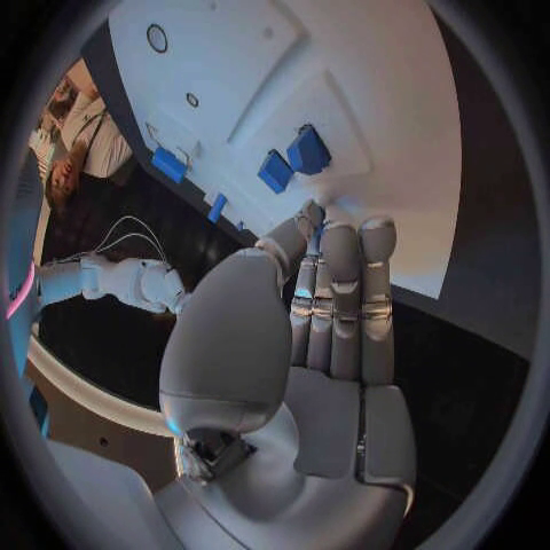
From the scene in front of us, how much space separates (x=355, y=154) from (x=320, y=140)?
0.85 inches

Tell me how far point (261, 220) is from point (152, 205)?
0.554 meters

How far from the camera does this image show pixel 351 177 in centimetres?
8.8

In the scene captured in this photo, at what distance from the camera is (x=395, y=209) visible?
0.085 metres

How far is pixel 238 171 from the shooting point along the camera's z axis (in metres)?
0.157

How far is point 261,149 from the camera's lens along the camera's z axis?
0.109 meters

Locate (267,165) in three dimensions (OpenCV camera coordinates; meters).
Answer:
(-0.006, -0.062, 0.099)

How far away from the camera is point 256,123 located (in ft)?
0.291

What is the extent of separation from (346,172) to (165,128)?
0.190m

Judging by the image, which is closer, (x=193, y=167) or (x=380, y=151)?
(x=380, y=151)

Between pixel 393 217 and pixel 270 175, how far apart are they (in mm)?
97

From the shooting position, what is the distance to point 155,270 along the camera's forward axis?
0.993ft

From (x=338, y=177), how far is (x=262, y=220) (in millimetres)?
175

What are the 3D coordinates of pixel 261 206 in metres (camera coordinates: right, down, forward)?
(-0.021, -0.077, 0.211)

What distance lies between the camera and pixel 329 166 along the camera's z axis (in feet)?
0.287

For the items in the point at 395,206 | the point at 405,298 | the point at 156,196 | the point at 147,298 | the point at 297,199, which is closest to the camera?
the point at 395,206

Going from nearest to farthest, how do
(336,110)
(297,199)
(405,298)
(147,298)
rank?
(336,110), (297,199), (405,298), (147,298)

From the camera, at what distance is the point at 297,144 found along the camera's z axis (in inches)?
2.72

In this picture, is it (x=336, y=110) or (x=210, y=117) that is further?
(x=210, y=117)

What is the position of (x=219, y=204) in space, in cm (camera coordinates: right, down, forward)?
(-8.8, -8.6, 21.8)

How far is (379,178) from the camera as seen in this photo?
7.5cm

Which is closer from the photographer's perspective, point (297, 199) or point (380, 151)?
point (380, 151)

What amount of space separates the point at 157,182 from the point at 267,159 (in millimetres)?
637
